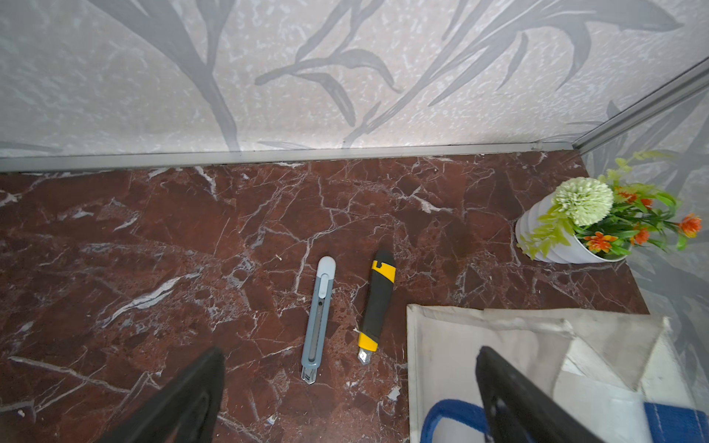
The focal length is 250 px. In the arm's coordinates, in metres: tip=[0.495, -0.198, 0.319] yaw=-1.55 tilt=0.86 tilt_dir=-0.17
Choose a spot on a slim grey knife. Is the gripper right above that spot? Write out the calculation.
Slim grey knife: pixel (319, 317)
Spot straight below the gripper: (311, 334)
Gap right in the picture ≈ 0.011 m
Gap up in the picture ≈ 0.022 m
Picture right, in the arm's axes = (cos(yaw), sin(yaw)) = (cos(-1.55), sin(-1.55)) = (0.021, -1.000)
Picture up, in the arm's axes = (-sin(yaw), cos(yaw)) = (1.000, 0.021)
Move = gap right × picture right + gap up × picture up = 0.011 × (0.021, -1.000) + 0.022 × (1.000, 0.021) = (0.022, -0.011) m
Goal = tip + move = (0.495, -0.198) + (0.022, -0.011) = (0.517, -0.209) m
Distance to move = √(0.022² + (-0.011)²) = 0.025 m
Lined up (within 0.02 m)? 0.025 ≥ 0.02, so no
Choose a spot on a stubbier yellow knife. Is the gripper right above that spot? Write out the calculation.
Stubbier yellow knife: pixel (377, 302)
Spot straight below the gripper: (311, 334)
Gap right in the picture ≈ 0.099 m
Gap up in the picture ≈ 0.042 m
Picture right, in the arm's axes = (cos(yaw), sin(yaw)) = (cos(-1.55), sin(-1.55)) = (0.021, -1.000)
Picture up, in the arm's axes = (-sin(yaw), cos(yaw)) = (1.000, 0.021)
Move = gap right × picture right + gap up × picture up = 0.099 × (0.021, -1.000) + 0.042 × (1.000, 0.021) = (0.044, -0.098) m
Goal = tip + move = (0.495, -0.198) + (0.044, -0.098) = (0.539, -0.296) m
Distance to move = √(0.044² + (-0.098)²) = 0.107 m
Lined up (within 0.02 m)? 0.107 ≥ 0.02, so no
